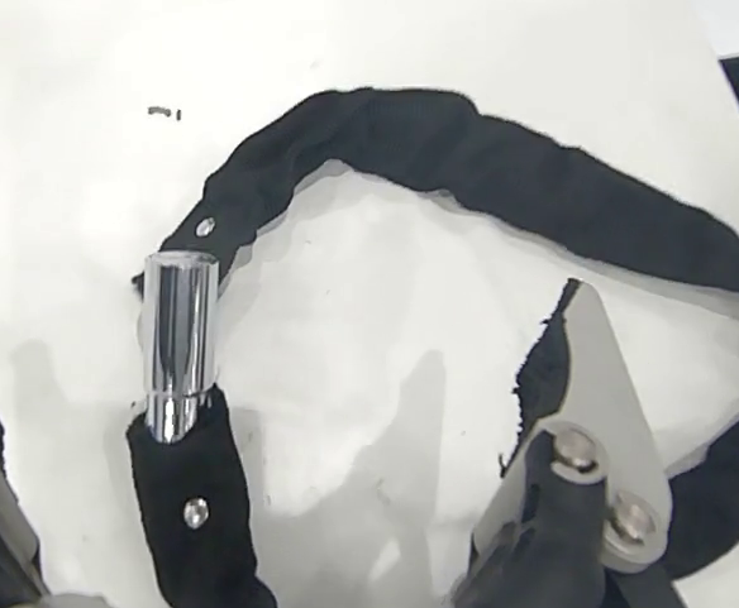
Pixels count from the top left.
Q1. the depth at the polished metal cylinder at [179, 352]? [millimeters] Tell me briefly.
A1. Roughly 146 millimeters from the viewpoint.

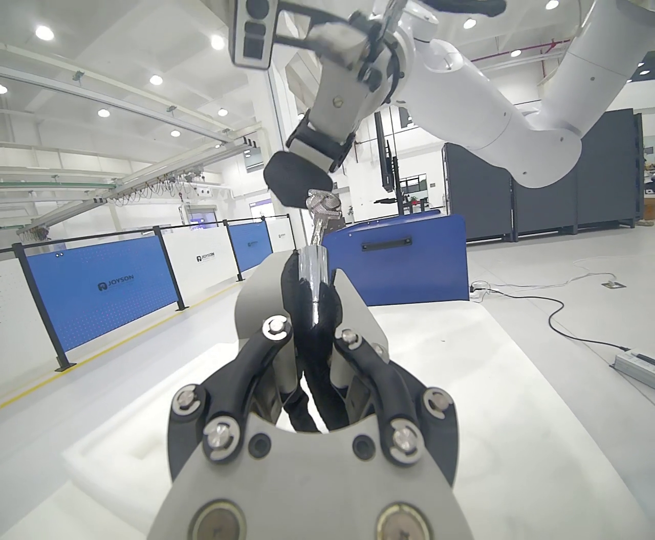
Q2. the depth at the point at [102, 81]? [millimeters] Tell me briefly.
A2. Roughly 3564 millimeters from the viewpoint.

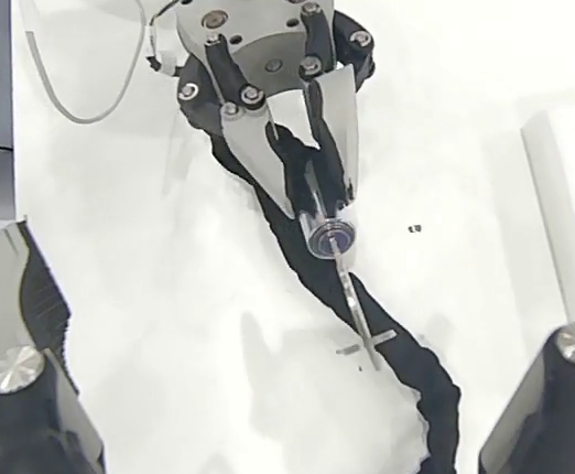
Q3. the depth at the lock at [333, 236]? [millimeters] Tell me briefly.
A3. Roughly 203 millimeters from the viewpoint.

